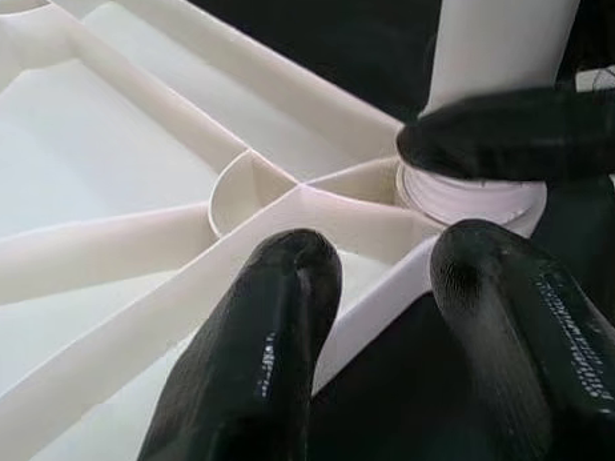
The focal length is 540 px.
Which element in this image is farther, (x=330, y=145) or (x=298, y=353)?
(x=330, y=145)

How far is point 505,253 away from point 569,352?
21 mm

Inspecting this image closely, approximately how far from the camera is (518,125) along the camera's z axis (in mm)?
123

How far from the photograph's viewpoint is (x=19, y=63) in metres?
0.31

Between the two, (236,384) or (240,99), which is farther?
(240,99)

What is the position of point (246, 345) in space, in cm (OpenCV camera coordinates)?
(-0.7, 1.3, 6.4)

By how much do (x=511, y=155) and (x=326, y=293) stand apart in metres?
0.06

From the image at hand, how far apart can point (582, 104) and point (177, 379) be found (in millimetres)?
106

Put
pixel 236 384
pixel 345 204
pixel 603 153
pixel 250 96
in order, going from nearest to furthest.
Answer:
pixel 236 384, pixel 603 153, pixel 345 204, pixel 250 96

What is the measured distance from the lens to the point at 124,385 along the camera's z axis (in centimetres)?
18.2

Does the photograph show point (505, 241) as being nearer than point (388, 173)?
Yes

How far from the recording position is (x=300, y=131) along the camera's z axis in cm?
26.0

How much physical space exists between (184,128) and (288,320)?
0.20m

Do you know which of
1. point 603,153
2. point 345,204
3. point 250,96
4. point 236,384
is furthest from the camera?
point 250,96

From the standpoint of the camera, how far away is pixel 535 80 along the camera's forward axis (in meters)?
0.15

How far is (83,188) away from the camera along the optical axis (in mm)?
248

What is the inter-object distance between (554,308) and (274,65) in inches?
8.51

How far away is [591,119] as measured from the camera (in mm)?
118

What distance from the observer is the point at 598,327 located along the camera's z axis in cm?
6.2

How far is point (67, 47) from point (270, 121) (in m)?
0.14

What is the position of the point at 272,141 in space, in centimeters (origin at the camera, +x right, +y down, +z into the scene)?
(-1.6, -4.2, 25.8)

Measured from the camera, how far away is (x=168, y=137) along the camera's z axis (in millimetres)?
263

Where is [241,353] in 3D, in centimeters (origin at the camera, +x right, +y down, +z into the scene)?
(-0.7, 1.4, 6.3)
